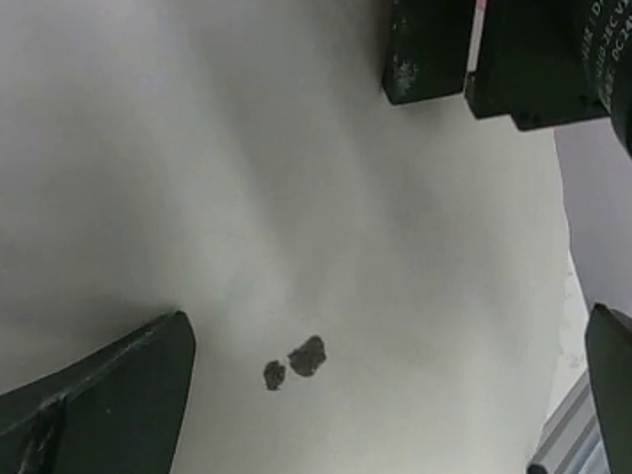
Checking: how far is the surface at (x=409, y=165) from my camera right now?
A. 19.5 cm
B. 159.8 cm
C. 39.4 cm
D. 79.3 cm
A. 19.5 cm
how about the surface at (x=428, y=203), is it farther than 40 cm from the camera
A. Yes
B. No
B. No
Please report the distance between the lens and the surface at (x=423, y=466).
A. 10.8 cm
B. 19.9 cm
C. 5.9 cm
B. 19.9 cm
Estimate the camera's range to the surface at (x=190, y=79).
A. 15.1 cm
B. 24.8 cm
A. 15.1 cm
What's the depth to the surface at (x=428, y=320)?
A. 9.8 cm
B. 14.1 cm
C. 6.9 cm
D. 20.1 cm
D. 20.1 cm
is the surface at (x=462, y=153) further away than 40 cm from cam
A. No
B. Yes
A. No
